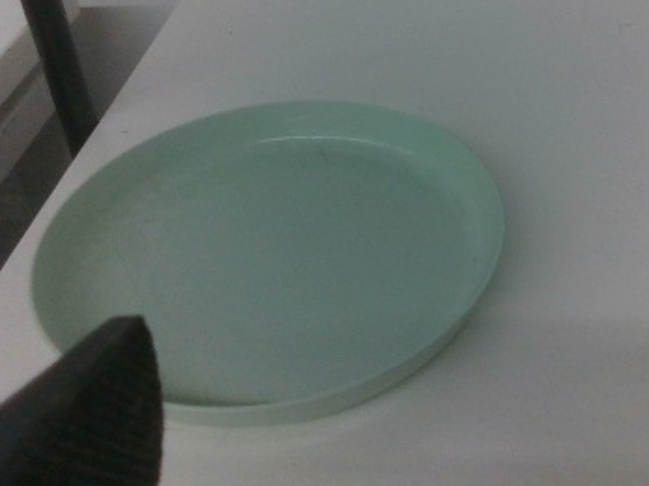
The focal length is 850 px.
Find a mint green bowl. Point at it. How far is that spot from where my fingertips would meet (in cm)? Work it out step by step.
Where the fingertips would meet: pixel (423, 369), depth ≈ 11.9 cm
Mint green bowl: pixel (290, 230), depth ≈ 36.6 cm
Ahead = object depth - fingertip depth = 36.6 - 11.9 = 24.7 cm
Right of the fingertips ≈ -4.9 cm
Down from the fingertips ≈ 0.4 cm
Distance = sqrt(ahead^2 + right^2 + down^2) = sqrt(24.7^2 + (-4.9)^2 + 0.4^2) = 25.2 cm
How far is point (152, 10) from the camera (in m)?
0.653
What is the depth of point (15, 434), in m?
0.085
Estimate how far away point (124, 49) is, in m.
0.673
